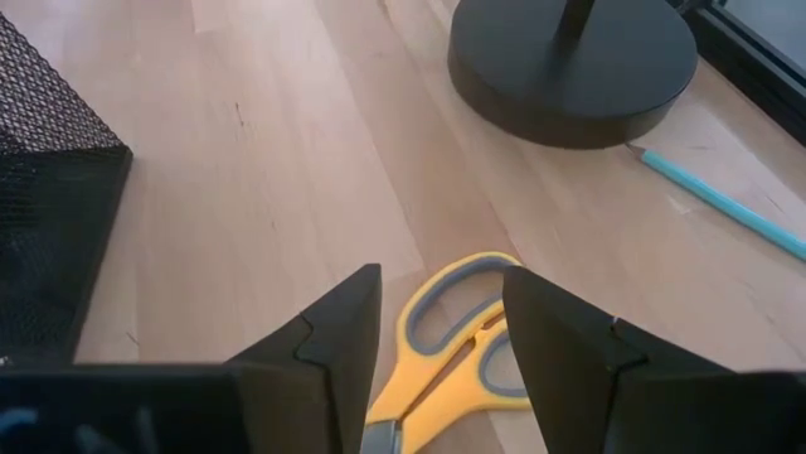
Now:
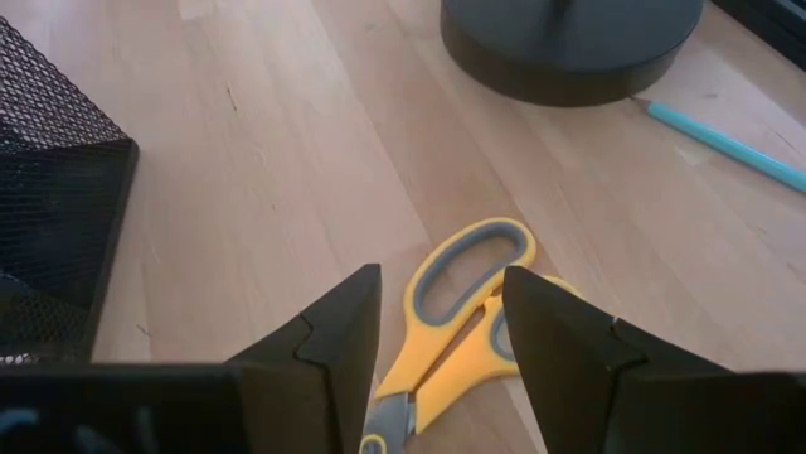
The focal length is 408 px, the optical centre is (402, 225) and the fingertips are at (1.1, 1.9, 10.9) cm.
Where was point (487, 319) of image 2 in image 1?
[477, 351]
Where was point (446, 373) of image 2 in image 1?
[434, 403]
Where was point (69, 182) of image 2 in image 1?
[60, 185]
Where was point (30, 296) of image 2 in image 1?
[11, 299]
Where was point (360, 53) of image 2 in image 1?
[368, 78]
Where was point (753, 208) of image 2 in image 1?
[737, 260]
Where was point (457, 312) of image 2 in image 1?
[448, 342]
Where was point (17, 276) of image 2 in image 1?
[1, 277]
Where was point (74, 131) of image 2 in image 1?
[70, 136]
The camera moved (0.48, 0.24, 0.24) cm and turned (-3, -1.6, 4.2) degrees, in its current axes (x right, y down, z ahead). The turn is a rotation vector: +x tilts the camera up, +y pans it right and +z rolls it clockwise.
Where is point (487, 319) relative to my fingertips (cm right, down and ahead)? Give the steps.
Same point in image 1: (477, 351)
Lens distortion: small
Without the rotation = (477, 351) rotated by (3, 1.6, -4.2) degrees = (496, 322)
Disparity in x = 496 - 487 = 9 px, too small to triangulate
Estimated depth ≈ 17.0 cm
Right of the camera = (x - centre x) × depth / focal length = (487 - 402) × 17.0 / 408 = 3.5 cm
Down from the camera = (y - centre y) × depth / focal length = (319 - 225) × 17.0 / 408 = 3.9 cm
Offset = (right, down, depth) - fingertips = (3.5, 3.9, 17.0) - (1.1, 1.9, 10.9) = (2.4, 2.0, 6.1) cm
Between the fingers? no
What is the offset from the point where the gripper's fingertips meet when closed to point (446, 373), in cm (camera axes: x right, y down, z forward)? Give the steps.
Same point in image 1: (434, 403)
Lens distortion: small
Without the rotation = (434, 403) rotated by (3, 1.6, -4.2) degrees = (457, 375)
Disparity in x = 457 - 446 = 11 px
Pixels from centre = 457 - 402 = 55 px
Depth = (focal length × move right - pixels from centre × move ahead) / disparity = (408 × 0.48 - 55 × 0.24) / 11 = (195.84 - 13.2) / 11 = 182.64 / 11 = 16.6 cm
Right of the camera = (x - centre x) × depth / focal length = (446 - 402) × 16.6 / 408 = 1.8 cm
Down from the camera = (y - centre y) × depth / focal length = (373 - 225) × 16.6 / 408 = 6.0 cm
Offset = (right, down, depth) - fingertips = (1.8, 6.0, 16.6) - (1.1, 1.9, 10.9) = (0.7, 4.1, 5.7) cm
Between the fingers? no
